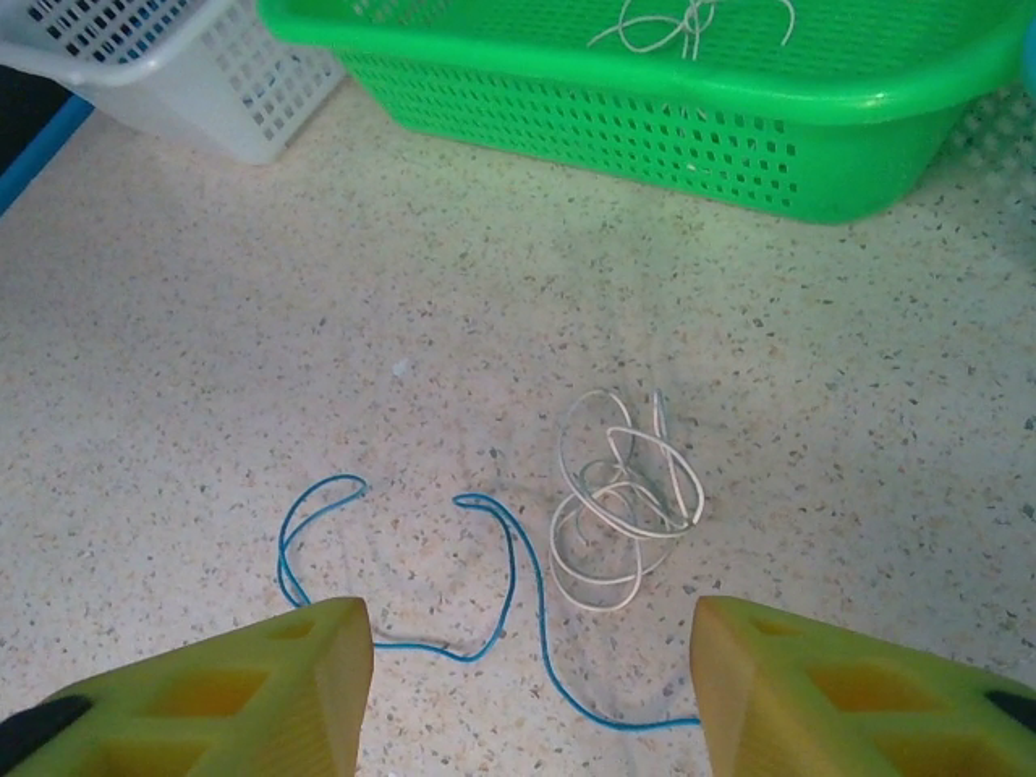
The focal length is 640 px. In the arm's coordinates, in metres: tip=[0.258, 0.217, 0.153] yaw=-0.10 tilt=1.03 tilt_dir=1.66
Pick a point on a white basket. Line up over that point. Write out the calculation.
White basket: at (188, 72)
Where the gripper would land: (657, 711)
Error right in the image ~ -0.205 m
Error up in the image ~ 0.311 m
Image right, in the arm's axes = (cos(yaw), sin(yaw)) = (cos(-0.10), sin(-0.10)) = (0.995, -0.100)
Image up, in the arm's axes = (-sin(yaw), cos(yaw)) = (0.100, 0.995)
Move = error right * image right + error up * image up = -0.205 * (0.995, -0.100) + 0.311 * (0.100, 0.995) = (-0.173, 0.330) m
Target = tip + move = (0.258, 0.217) + (-0.173, 0.330) = (0.085, 0.547) m
Distance to move = sqrt((-0.173)**2 + 0.330**2) = 0.373 m
Lined up already (within 0.02 m)? 0.373 >= 0.02, so no
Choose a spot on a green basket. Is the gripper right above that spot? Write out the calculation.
Green basket: at (497, 88)
Where the gripper would land: (657, 711)
Error right in the image ~ -0.034 m
Error up in the image ~ 0.249 m
Image right, in the arm's axes = (cos(yaw), sin(yaw)) = (cos(-0.10), sin(-0.10)) = (0.995, -0.100)
Image up, in the arm's axes = (-sin(yaw), cos(yaw)) = (0.100, 0.995)
Move = error right * image right + error up * image up = -0.034 * (0.995, -0.100) + 0.249 * (0.100, 0.995) = (-0.009, 0.251) m
Target = tip + move = (0.258, 0.217) + (-0.009, 0.251) = (0.249, 0.468) m
Distance to move = sqrt((-0.009)**2 + 0.251**2) = 0.251 m
Lined up (within 0.02 m)? 0.251 >= 0.02, so no
